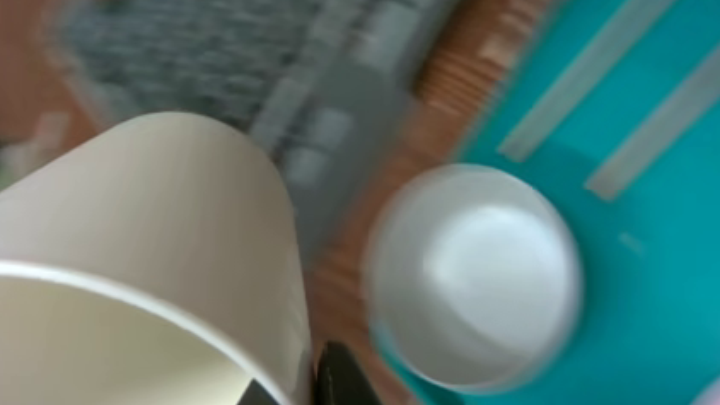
Please compute the straight-line distance between point column 587, row 399 and point column 101, row 277. (Unit: inches)
12 inches
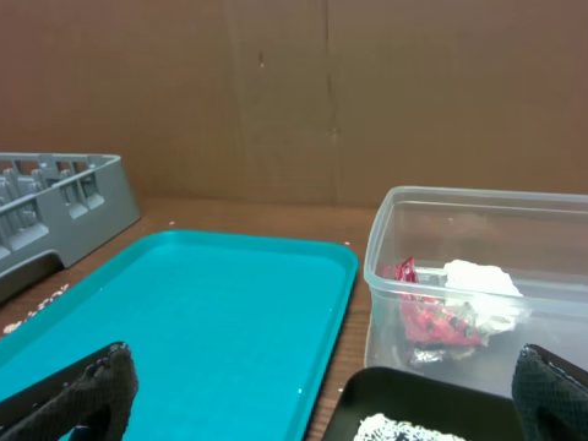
Please compute the straight-line distance between point column 283, row 121 and point column 239, row 315. (Unit: inches)
13 inches
